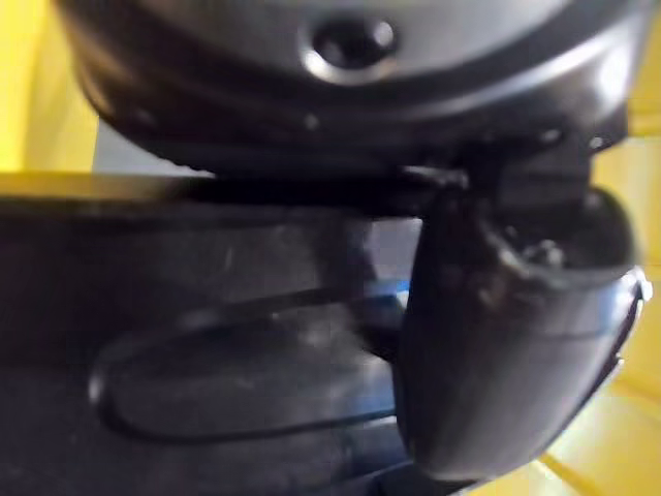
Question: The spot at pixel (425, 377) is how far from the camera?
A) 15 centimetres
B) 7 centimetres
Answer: B) 7 centimetres

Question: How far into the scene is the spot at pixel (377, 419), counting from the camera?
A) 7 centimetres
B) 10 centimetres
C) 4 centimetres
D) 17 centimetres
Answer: B) 10 centimetres

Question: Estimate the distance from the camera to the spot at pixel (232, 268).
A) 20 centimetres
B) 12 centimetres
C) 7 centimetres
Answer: C) 7 centimetres

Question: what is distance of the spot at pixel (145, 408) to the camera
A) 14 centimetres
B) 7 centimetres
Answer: B) 7 centimetres

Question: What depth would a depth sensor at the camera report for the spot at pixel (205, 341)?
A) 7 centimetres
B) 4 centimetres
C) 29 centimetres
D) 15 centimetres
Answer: A) 7 centimetres

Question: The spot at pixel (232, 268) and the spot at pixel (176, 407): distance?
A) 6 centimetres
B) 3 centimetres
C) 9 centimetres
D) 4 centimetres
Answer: D) 4 centimetres

